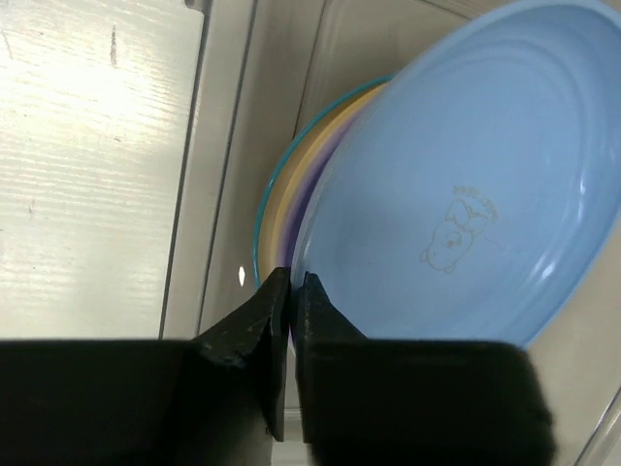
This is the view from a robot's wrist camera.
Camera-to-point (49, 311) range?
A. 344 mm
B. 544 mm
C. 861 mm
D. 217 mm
D. 217 mm
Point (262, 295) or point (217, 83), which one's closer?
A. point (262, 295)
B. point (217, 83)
A. point (262, 295)
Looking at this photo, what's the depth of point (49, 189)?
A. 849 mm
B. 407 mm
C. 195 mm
C. 195 mm
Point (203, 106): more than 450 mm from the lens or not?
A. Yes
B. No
B. No
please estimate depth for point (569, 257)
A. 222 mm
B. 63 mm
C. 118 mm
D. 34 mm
A. 222 mm
